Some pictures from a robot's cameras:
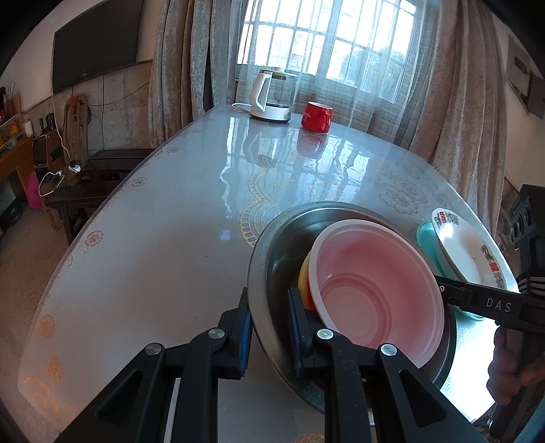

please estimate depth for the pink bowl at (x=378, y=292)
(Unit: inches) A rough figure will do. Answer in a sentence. From the viewpoint of this photo, the pink bowl at (x=378, y=292) is 6 inches away.
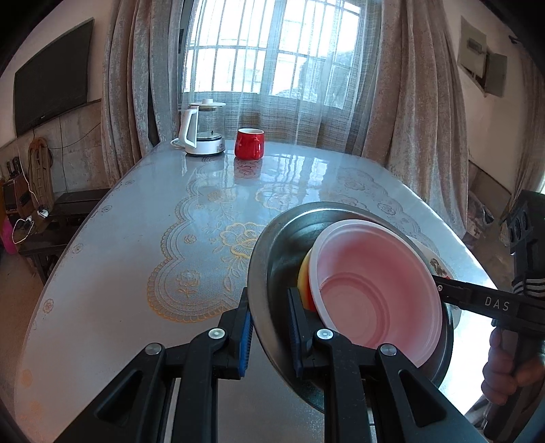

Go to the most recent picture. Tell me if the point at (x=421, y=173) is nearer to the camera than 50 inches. Yep.
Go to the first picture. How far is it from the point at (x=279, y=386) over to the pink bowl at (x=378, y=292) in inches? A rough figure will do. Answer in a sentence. The real-world distance between the point at (x=279, y=386) and the pink bowl at (x=378, y=292) is approximately 4 inches.
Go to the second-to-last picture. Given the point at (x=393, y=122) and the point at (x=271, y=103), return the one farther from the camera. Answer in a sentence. Given the point at (x=393, y=122) and the point at (x=271, y=103), the farther one from the lens is the point at (x=393, y=122).
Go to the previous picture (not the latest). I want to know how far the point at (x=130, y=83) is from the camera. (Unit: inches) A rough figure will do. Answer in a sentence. The point at (x=130, y=83) sits 32 inches from the camera.
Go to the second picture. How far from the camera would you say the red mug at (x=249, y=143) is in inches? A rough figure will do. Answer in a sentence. The red mug at (x=249, y=143) has a depth from the camera of 22 inches.
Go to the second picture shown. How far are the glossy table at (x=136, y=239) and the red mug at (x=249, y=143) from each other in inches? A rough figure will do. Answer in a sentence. Measured in 3D, the distance from the glossy table at (x=136, y=239) to the red mug at (x=249, y=143) is 16 inches.
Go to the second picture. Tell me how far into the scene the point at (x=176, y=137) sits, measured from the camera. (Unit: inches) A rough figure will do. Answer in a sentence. Looking through the camera, the point at (x=176, y=137) is about 36 inches away.
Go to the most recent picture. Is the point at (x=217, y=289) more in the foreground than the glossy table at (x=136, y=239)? Yep.
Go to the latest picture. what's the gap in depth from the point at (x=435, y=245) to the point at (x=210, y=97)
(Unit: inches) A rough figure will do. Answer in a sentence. The point at (x=210, y=97) is farther from the camera than the point at (x=435, y=245) by 17 inches.
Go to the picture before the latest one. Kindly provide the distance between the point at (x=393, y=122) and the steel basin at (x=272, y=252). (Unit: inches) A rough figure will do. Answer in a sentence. From the point at (x=393, y=122) to the steel basin at (x=272, y=252) it is 49 inches.
